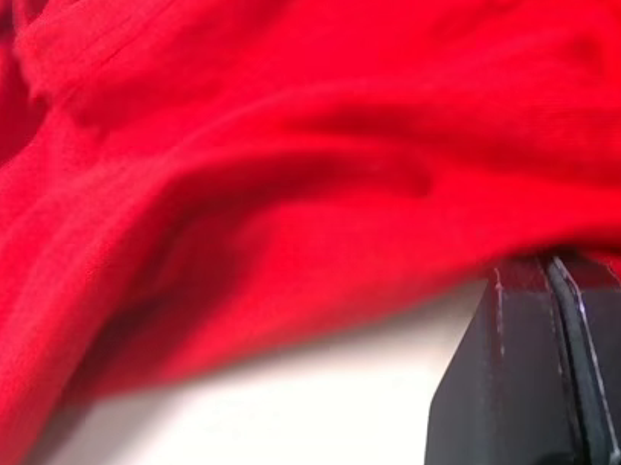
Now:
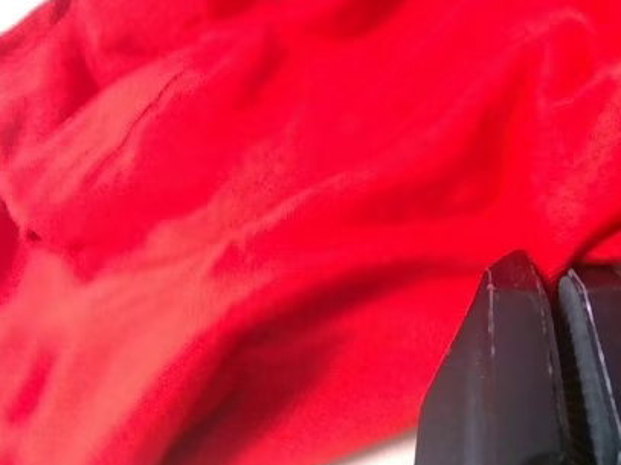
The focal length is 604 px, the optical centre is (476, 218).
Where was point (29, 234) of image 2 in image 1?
[38, 99]
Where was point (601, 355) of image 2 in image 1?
on the gripper
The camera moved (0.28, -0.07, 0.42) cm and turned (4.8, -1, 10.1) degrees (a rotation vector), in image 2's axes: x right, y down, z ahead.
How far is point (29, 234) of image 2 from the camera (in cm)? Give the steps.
Same point in image 1: (38, 99)
Lens distortion: too large to triangulate
Depth by eye ≈ 14.1 cm
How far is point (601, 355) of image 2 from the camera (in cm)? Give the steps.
Same point in image 1: it moves with the camera, so can't triangulate
Depth by eye ≈ 6.7 cm
